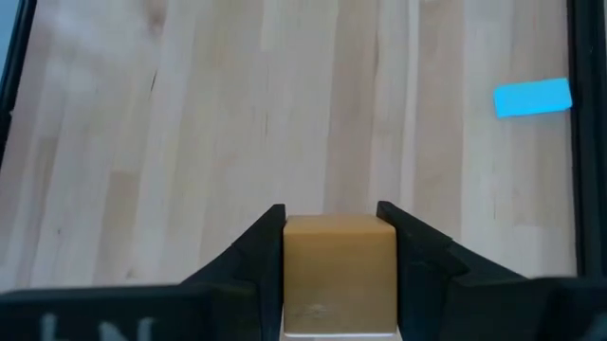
### Range to the spot at pixel (x=270, y=187), in centimetres?
35.6 centimeters

### Range to the spot at pixel (x=427, y=296), in centimetres?
6.9 centimeters

### Range to the spot at pixel (x=461, y=31), in centimetres?
33.8 centimeters

### Range to the spot at pixel (x=219, y=135), in centimetres?
38.0 centimeters

### Range to the spot at pixel (x=498, y=194), in centimetres?
30.6 centimeters

### Range to the spot at pixel (x=119, y=258), in centimetres?
38.2 centimeters

### Range to the spot at pixel (x=265, y=320), in centimetres?
6.9 centimeters

